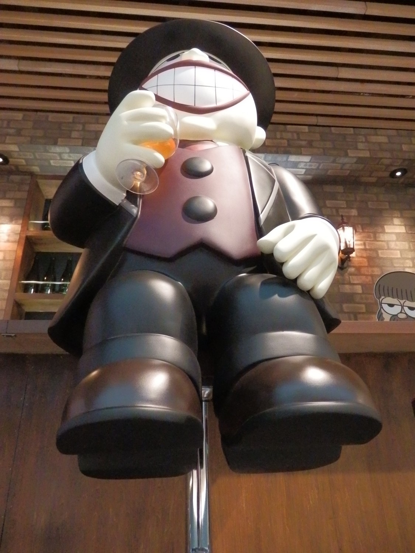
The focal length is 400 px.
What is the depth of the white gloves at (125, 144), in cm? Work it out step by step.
Endpoints: (163, 108), (101, 194)
Actual span ≈ 20.3 cm
Apparent span = √((163 − 101)² + (194 − 108)²) = 106 px
Depth = focal length × actual span / apparent span = 400 × 20.3 / 106 = 76.6 cm
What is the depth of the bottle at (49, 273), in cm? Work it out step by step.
Endpoints: (53, 257), (45, 293)
Actual span ≈ 23.9 cm
Apparent span = √((53 − 45)² + (293 − 257)²) = 37 px
Depth = focal length × actual span / apparent span = 400 × 23.9 / 37 = 258.4 cm
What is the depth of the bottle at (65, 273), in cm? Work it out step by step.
Endpoints: (71, 258), (59, 292)
Actual span ≈ 23.5 cm
Apparent span = √((71 − 59)² + (292 − 258)²) = 36 px
Depth = focal length × actual span / apparent span = 400 × 23.5 / 36 = 261.1 cm
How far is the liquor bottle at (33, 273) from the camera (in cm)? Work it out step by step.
Endpoints: (36, 255), (29, 293)
Actual span ≈ 25.2 cm
Apparent span = √((36 − 29)² + (293 − 255)²) = 39 px
Depth = focal length × actual span / apparent span = 400 × 25.2 / 39 = 258.5 cm
